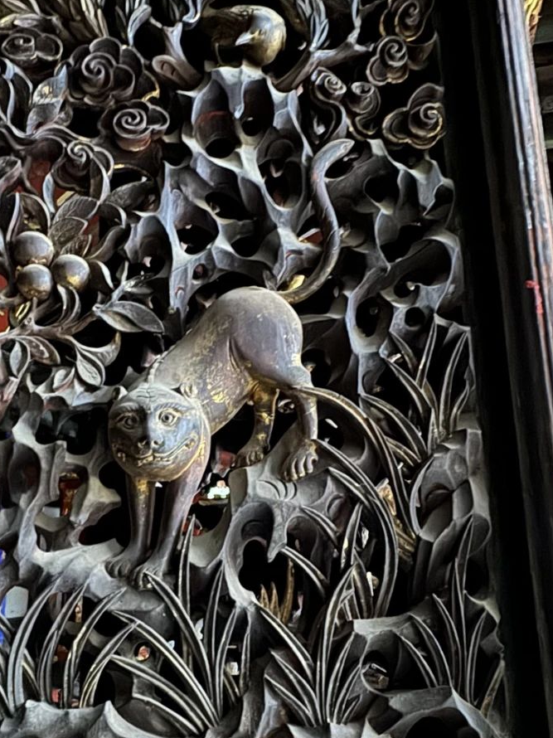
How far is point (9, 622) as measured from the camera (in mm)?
798

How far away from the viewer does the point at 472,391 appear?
958mm

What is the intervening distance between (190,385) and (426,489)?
1.06 feet

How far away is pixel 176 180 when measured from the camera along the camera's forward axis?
3.40 feet

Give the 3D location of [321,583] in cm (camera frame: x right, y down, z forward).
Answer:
(5, 26, 87)

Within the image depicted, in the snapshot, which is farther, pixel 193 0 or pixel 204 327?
pixel 193 0

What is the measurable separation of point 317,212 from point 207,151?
21 centimetres

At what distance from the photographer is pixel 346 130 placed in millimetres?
1077

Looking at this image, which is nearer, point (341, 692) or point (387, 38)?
point (341, 692)

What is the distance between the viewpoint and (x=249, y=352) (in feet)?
3.01

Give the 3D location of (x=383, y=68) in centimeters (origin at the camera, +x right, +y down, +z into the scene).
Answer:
(15, -43, 111)

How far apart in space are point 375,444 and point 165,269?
37 cm

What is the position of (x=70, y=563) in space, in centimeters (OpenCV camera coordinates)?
(-25, 24, 83)

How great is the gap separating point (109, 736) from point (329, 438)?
459 millimetres

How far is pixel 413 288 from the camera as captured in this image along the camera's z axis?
101cm

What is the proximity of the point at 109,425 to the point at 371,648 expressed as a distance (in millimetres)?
411

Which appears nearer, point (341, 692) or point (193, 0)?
point (341, 692)

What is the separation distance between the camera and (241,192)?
1.04 metres

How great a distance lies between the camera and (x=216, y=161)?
41.2 inches

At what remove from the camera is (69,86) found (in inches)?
42.4

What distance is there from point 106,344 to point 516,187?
566mm
